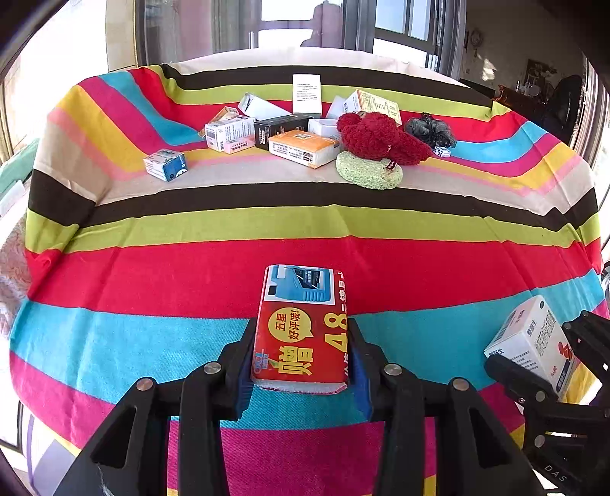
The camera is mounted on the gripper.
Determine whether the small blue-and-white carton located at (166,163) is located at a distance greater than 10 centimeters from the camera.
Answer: yes
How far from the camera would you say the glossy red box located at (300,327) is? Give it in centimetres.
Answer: 9.7 centimeters
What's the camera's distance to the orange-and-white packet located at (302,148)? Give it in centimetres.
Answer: 24.0 centimeters
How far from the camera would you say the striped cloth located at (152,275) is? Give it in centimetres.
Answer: 14.7 centimeters
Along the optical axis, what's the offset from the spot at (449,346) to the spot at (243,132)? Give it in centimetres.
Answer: 17.7 centimeters
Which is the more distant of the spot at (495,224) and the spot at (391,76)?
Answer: the spot at (391,76)
